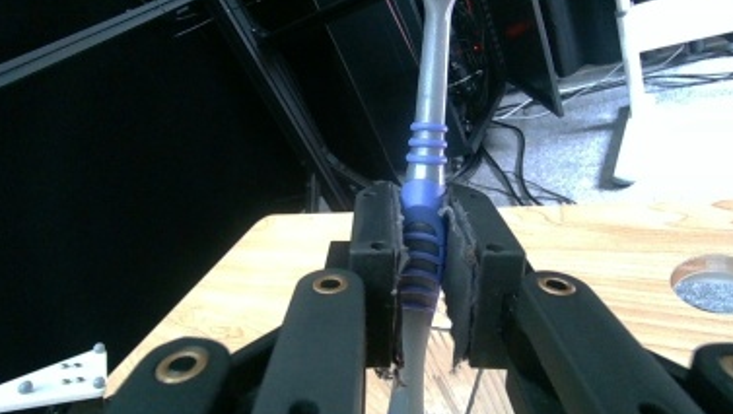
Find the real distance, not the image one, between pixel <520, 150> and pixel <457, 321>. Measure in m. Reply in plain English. I get 1.74 m.
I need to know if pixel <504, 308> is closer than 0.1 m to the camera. yes
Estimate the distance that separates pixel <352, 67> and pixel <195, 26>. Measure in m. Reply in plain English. The distance is about 0.47 m.
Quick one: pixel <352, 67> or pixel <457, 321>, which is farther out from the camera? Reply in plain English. Pixel <352, 67> is further.
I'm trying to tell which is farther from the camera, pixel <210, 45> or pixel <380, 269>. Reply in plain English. Pixel <210, 45>, it's more distant.
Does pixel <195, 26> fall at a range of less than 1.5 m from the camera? yes
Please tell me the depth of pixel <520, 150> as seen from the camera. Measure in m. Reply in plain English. Somewhere near 1.70 m.
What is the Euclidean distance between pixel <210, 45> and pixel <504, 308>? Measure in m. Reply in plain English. Around 1.37 m, point to point.
